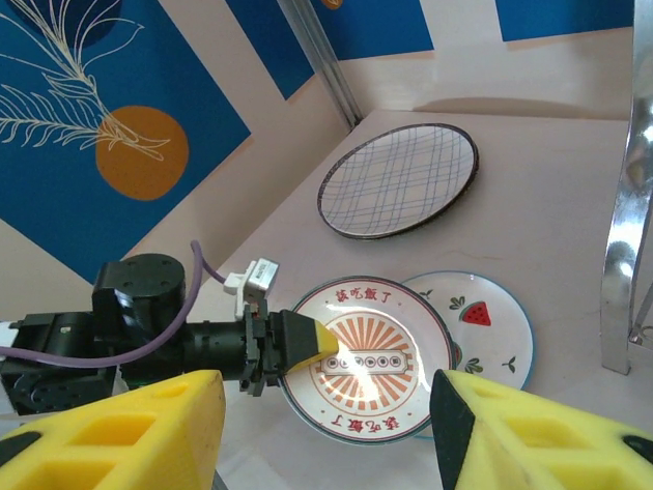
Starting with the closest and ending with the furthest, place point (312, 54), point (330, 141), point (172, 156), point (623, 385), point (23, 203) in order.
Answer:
point (623, 385), point (23, 203), point (172, 156), point (312, 54), point (330, 141)

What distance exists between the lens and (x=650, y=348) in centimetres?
32.1

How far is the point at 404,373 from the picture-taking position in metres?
0.391

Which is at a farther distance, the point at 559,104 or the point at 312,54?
the point at 312,54

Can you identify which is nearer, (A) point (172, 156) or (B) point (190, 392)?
(B) point (190, 392)

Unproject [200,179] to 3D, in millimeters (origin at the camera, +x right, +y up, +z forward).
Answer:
(-243, 126, 785)

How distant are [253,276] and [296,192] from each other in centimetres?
44.1

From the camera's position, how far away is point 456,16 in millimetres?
628

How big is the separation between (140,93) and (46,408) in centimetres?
53.3

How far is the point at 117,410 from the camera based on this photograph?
0.071 metres

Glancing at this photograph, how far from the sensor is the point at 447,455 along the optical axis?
85 mm

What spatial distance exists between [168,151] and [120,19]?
0.707 feet

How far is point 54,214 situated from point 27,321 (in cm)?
36.6

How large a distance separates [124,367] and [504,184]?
0.531 metres

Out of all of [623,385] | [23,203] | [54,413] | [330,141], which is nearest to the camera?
[54,413]

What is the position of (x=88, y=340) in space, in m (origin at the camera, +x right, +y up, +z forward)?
(-0.196, -0.079, 0.332)

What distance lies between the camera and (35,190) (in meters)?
0.618

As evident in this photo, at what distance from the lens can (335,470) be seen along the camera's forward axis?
0.433 metres

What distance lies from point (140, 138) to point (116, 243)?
0.190 m

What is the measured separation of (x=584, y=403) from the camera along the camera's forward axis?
369mm

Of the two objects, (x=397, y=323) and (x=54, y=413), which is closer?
(x=54, y=413)

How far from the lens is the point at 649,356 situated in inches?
12.69

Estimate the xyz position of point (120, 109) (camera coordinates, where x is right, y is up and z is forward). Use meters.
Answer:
(-0.340, 0.225, 0.667)
